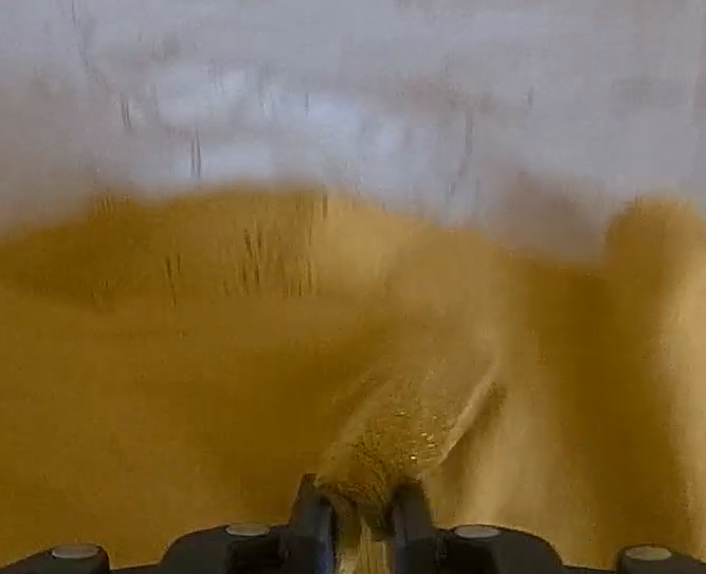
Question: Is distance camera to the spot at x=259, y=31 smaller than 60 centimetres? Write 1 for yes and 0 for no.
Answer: 1

